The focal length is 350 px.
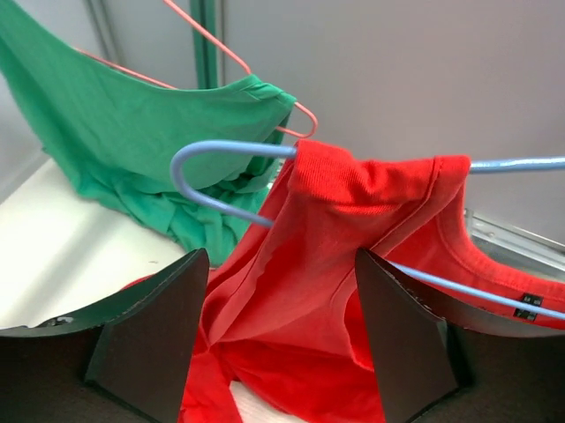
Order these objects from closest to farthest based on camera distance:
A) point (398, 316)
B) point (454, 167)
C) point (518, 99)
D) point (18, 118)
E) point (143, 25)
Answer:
point (398, 316)
point (454, 167)
point (518, 99)
point (18, 118)
point (143, 25)

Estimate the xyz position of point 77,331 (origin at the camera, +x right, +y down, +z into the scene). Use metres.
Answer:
(-0.037, 0.020, 0.061)

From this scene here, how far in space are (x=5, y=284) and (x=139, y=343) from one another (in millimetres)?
592

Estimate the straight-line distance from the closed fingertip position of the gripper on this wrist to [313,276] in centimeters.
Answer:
3.2

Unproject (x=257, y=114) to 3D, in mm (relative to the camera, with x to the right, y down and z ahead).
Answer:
(-27, -104, 348)

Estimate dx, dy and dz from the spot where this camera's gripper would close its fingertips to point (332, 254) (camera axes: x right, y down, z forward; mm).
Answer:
(23, 0, 6)

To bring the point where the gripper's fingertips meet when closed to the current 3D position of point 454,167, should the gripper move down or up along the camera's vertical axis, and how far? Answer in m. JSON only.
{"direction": "up", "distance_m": 0.034}

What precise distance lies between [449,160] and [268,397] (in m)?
0.405

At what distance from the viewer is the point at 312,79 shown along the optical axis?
0.564 m

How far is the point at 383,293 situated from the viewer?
0.108 metres

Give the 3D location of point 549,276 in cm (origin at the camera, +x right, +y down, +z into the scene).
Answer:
(50.2, 11.2, 64.8)

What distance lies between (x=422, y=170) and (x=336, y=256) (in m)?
0.056

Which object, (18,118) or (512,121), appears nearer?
(512,121)

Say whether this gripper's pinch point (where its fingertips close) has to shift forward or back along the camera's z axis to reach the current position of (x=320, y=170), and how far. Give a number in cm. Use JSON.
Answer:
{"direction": "back", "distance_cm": 2.7}

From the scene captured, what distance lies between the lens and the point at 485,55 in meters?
0.446

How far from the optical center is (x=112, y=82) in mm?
376

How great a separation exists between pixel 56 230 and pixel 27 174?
146mm

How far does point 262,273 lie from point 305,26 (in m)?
0.443

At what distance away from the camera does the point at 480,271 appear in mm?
183

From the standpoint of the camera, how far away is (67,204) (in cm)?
60.3

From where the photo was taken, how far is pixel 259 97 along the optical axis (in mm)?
329

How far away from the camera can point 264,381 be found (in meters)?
0.430

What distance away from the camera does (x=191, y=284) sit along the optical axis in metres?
0.124

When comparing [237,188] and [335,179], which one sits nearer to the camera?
[335,179]

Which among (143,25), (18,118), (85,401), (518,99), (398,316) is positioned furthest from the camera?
(143,25)

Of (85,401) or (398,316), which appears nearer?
(85,401)

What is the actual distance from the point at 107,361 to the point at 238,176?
465 millimetres
